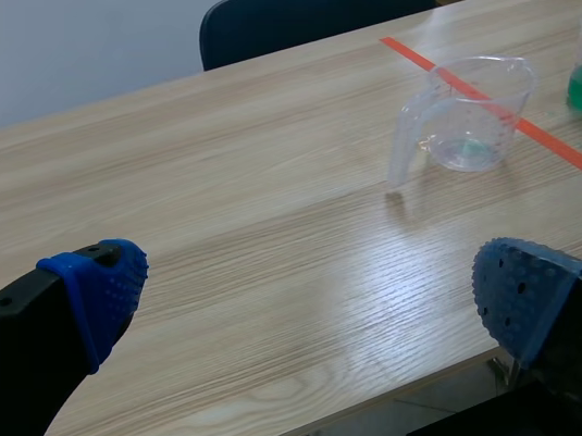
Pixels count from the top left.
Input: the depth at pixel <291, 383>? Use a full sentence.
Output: From where the picture was taken, pixel <291, 383> is about 29.2 centimetres away.
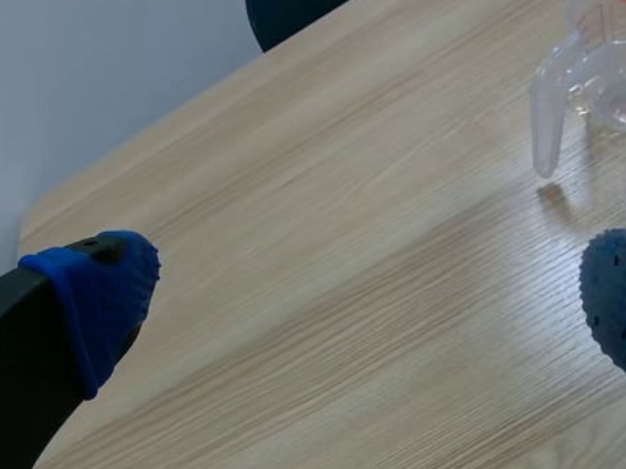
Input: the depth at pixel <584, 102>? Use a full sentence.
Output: From where the picture was taken, pixel <584, 102> is about 37.0 centimetres away.
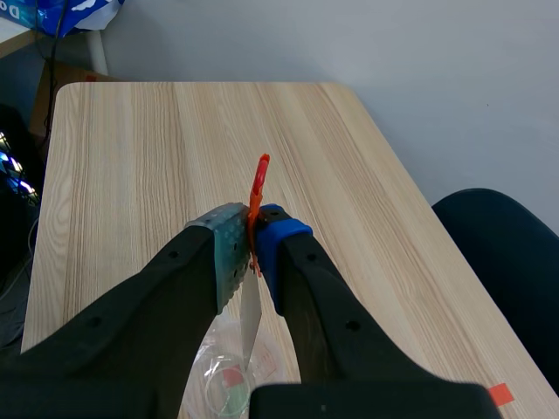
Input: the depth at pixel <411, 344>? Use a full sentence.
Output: From where the picture was taken, pixel <411, 344> is about 43.2 centimetres away.
